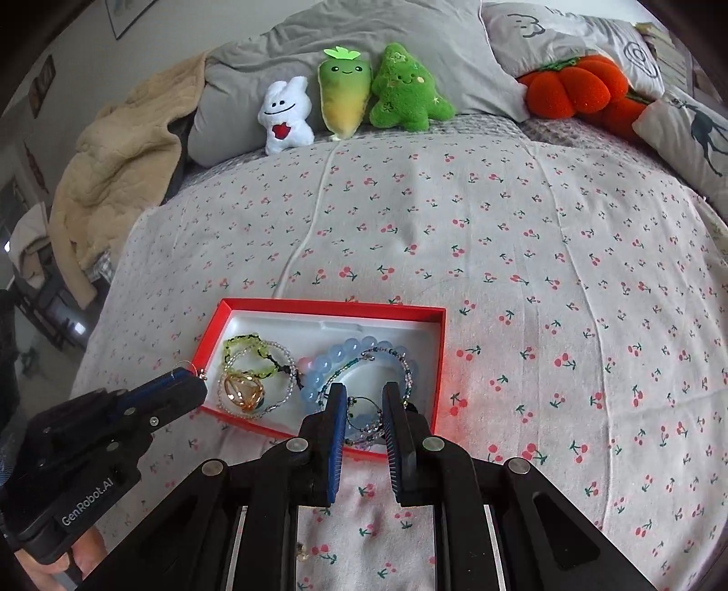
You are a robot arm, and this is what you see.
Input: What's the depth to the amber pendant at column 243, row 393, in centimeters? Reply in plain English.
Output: I'd estimate 17.8cm.
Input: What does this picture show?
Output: Black grippers are held over a red-rimmed white box of bracelets on a bed with a cherry-print cover, with plush toys and pillows behind it.
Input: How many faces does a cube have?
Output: A cube has six faces.
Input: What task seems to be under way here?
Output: The gripper seems to be picking up or arranging bracelets in a box.
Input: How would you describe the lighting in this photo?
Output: Soft, dim indoor light
